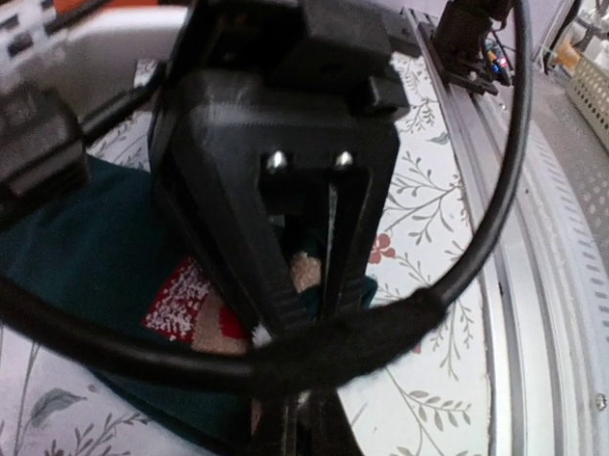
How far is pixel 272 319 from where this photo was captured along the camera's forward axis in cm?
8.3

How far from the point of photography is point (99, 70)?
7.3 centimetres

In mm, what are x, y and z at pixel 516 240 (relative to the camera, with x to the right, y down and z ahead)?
(129, 8, 172)

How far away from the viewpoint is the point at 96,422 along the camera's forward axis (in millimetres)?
86

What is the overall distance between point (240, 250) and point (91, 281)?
0.249 ft

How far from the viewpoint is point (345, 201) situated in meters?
0.098

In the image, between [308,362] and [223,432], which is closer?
[308,362]

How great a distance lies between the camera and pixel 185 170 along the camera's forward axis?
0.075 m

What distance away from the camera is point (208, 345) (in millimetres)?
100

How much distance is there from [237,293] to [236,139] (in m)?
0.050

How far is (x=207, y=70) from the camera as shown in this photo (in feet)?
0.217

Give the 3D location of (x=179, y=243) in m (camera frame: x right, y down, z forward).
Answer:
(-0.049, 0.006, 0.122)

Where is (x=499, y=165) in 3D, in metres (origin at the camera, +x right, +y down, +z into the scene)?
(0.148, -0.047, 0.216)

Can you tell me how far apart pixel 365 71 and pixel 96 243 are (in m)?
0.117

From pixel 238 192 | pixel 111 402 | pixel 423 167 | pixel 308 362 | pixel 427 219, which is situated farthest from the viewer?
pixel 423 167

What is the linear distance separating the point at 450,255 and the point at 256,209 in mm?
120

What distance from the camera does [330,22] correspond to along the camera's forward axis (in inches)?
2.46

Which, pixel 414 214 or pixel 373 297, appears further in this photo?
pixel 414 214

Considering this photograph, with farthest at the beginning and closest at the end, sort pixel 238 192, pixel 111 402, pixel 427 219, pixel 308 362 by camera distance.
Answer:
pixel 427 219, pixel 111 402, pixel 238 192, pixel 308 362

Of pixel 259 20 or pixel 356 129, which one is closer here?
pixel 259 20

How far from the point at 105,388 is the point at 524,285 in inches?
7.99

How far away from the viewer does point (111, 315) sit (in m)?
0.103

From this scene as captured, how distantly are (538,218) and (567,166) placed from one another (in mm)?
124
